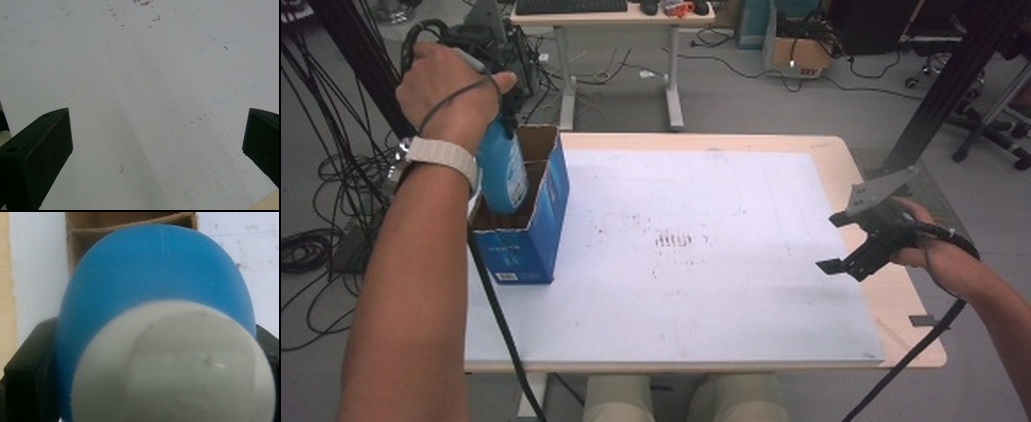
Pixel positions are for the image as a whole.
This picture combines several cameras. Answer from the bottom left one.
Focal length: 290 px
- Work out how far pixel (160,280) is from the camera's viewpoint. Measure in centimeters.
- Pixel (160,280) sits about 7 cm away.
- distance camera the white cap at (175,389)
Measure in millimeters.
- I'd say 57 mm.
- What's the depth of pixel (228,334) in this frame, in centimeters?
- It's 6 cm away.
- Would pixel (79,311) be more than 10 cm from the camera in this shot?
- no
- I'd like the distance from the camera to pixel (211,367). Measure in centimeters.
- About 6 cm from the camera.
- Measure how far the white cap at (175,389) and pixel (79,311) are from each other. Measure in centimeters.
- Straight line: 3 cm.
